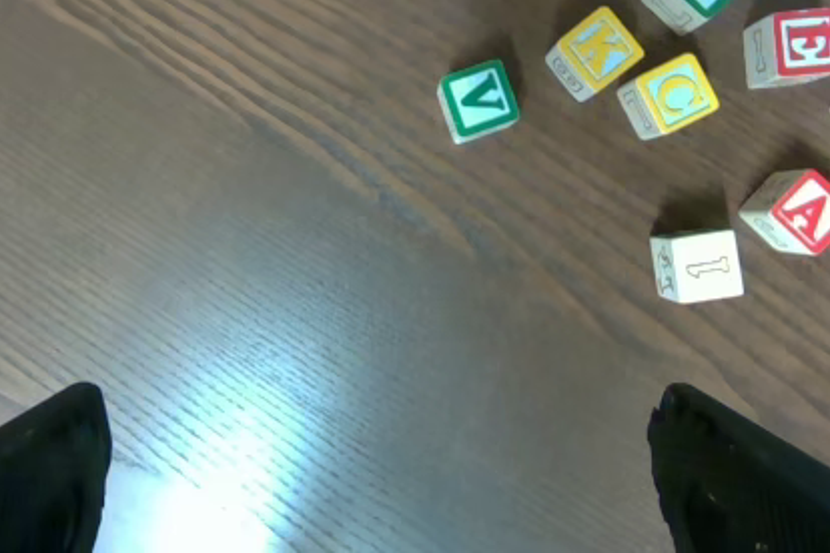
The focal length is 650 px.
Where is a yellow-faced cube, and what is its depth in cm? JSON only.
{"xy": [598, 51], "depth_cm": 30.2}
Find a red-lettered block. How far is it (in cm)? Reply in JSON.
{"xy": [798, 211], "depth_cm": 29.5}
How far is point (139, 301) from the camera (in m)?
0.34
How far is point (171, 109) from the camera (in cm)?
34.3
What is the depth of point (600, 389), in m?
0.33
